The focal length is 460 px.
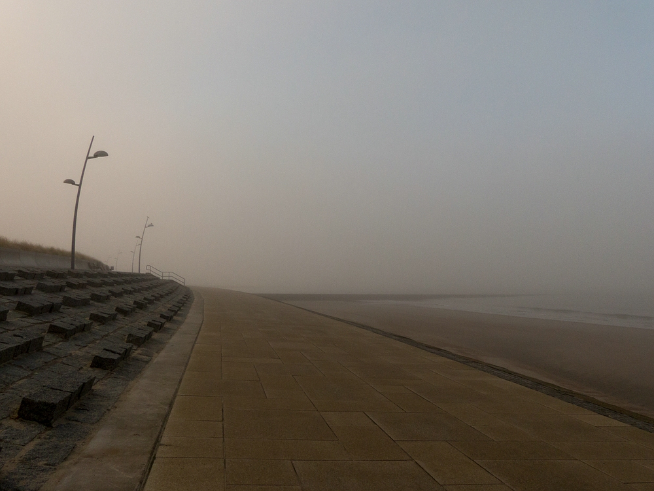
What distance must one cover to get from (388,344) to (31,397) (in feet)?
30.7

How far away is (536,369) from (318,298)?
54.8 m

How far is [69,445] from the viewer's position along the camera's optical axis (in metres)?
3.68

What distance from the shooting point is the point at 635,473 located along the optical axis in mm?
4008

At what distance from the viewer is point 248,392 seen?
615 centimetres

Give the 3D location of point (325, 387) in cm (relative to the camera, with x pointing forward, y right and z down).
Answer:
(668, -2, 208)

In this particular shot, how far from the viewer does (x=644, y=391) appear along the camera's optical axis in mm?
10203

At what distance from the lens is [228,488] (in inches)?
128

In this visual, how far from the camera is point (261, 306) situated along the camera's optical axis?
2622 centimetres

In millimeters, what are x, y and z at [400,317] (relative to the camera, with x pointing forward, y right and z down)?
(30578, 4930, 4798)

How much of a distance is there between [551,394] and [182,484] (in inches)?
240

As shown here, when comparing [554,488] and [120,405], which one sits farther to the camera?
[120,405]

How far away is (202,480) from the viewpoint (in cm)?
335

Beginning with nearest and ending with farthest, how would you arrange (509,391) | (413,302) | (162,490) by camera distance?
1. (162,490)
2. (509,391)
3. (413,302)

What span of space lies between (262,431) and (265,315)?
1518 centimetres

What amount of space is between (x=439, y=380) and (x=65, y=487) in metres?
5.90

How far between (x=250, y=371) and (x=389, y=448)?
12.4 ft

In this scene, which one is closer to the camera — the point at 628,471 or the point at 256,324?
the point at 628,471

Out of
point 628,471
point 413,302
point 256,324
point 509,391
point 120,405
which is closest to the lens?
point 628,471

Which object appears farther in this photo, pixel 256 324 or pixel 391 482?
pixel 256 324

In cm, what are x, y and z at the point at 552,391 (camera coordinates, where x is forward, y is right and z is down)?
(748, 370, 238)

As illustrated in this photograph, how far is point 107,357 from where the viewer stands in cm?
616

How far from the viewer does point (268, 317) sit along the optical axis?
18.3 meters
